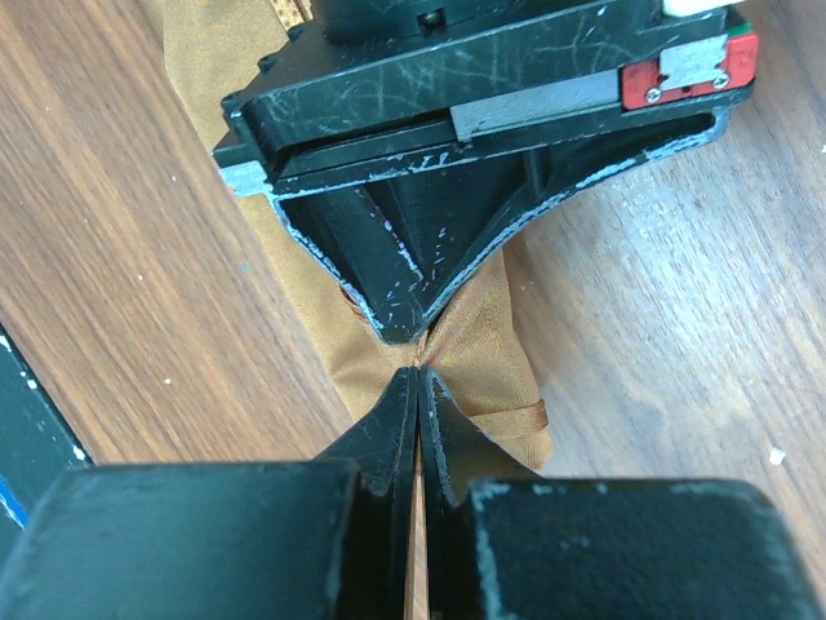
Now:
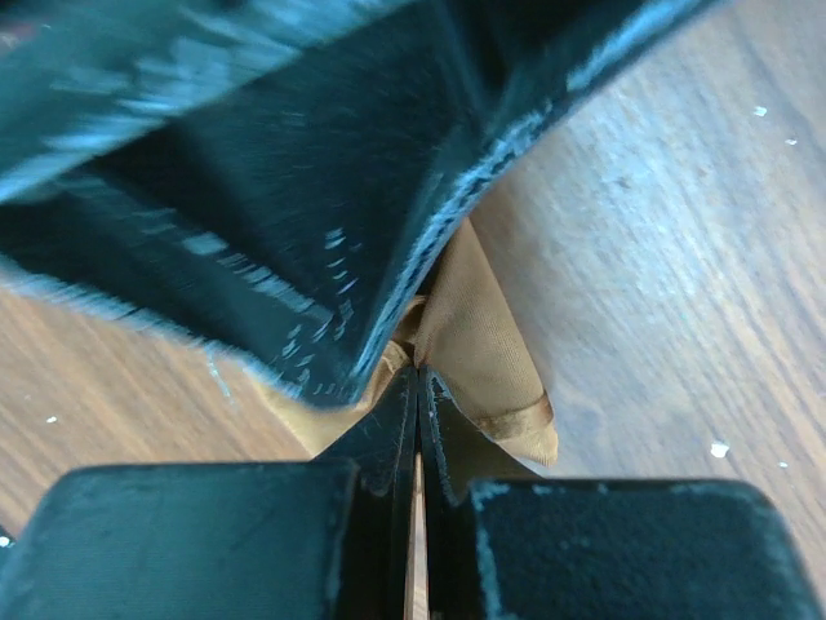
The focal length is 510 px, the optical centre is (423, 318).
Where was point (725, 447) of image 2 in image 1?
[782, 454]
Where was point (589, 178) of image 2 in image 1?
[667, 198]
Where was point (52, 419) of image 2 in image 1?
[168, 380]
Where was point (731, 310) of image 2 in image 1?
[791, 323]
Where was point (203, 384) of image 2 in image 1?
[306, 358]
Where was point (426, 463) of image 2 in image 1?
on the gripper
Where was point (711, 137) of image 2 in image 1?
[779, 168]
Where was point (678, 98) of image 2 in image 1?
[750, 134]
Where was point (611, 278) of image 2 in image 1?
[681, 286]
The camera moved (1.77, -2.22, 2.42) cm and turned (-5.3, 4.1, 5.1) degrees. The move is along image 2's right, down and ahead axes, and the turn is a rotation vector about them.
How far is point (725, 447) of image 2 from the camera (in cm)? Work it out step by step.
Match in image 1: (782, 454)
Lens distortion: small
Corrected for the turn = (782, 454) rotated by (5.3, -4.1, -5.1) degrees = (732, 371)
Disparity in y = 371 - 447 = -76 px
Pixels from centre = 371 - 318 = 53 px
Depth = (focal length · move down - pixels from centre · move ahead) / disparity = (510 · (-2.22) - 53 · 2.42) / (-76) = (-1132.2 - 128.26) / (-76) = -1260.46 / (-76) = 16.6 cm
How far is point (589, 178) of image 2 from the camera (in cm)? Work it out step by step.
Match in image 1: (667, 198)
Lens distortion: small
Corrected for the turn = (667, 198) rotated by (5.3, -4.1, -5.1) degrees = (616, 132)
Disparity in y = 132 - 178 = -46 px
Pixels from centre = 132 - 318 = -186 px
Depth = (focal length · move down - pixels from centre · move ahead) / disparity = (510 · (-2.22) - (-186) · 2.42) / (-46) = (-1132.2 - (-450.12)) / (-46) = -682.08 / (-46) = 14.8 cm
